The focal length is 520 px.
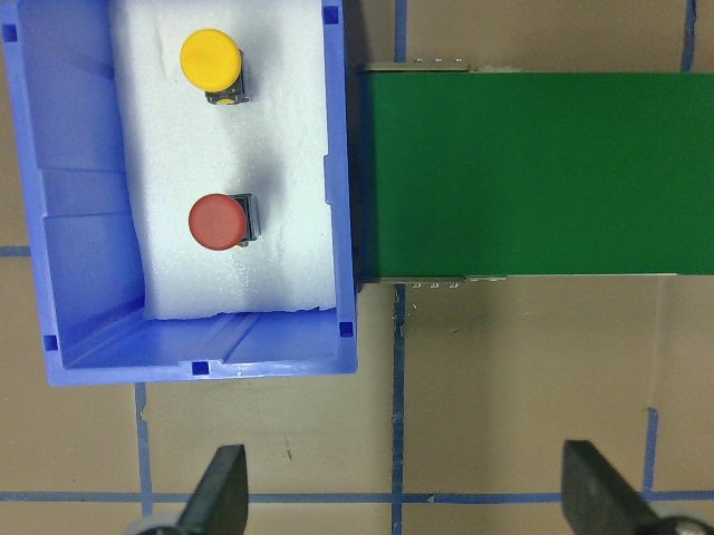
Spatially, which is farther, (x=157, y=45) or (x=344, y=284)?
(x=157, y=45)

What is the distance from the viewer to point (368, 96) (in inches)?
14.68

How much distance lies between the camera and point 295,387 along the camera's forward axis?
0.477 metres

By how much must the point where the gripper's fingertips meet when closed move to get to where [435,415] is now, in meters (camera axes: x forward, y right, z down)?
(0.322, 0.058, 0.078)

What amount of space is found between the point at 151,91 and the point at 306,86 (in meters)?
0.122

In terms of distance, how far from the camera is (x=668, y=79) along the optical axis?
1.222ft

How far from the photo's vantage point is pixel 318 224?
42.2 centimetres

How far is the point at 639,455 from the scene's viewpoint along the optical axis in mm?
490

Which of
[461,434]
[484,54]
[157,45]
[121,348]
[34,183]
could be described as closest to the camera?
[34,183]

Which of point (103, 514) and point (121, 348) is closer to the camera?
point (121, 348)

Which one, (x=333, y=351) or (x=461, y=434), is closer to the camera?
(x=333, y=351)

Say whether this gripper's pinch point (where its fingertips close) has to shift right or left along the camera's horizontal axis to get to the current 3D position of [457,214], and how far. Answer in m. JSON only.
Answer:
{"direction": "right", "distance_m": 0.061}

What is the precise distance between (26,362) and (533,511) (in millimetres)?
497

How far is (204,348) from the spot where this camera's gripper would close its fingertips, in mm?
231

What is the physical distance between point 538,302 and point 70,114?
40.0 cm

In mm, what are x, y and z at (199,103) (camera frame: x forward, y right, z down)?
(408, -127, -132)

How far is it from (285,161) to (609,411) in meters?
0.373

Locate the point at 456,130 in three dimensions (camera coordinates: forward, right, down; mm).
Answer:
(378, 71, -101)

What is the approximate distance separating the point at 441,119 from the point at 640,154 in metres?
0.151

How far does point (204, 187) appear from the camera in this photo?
417 millimetres

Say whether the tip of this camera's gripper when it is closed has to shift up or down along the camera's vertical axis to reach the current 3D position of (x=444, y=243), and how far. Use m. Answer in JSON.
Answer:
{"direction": "up", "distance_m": 0.077}

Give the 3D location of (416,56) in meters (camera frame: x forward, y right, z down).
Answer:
(0.435, 0.048, -0.179)

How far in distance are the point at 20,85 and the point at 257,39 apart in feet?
0.555

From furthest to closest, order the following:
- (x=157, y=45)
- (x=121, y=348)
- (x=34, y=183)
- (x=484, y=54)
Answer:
(x=484, y=54) → (x=157, y=45) → (x=121, y=348) → (x=34, y=183)

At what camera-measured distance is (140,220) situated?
421 millimetres

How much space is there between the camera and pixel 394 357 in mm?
473

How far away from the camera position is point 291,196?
41.8 centimetres
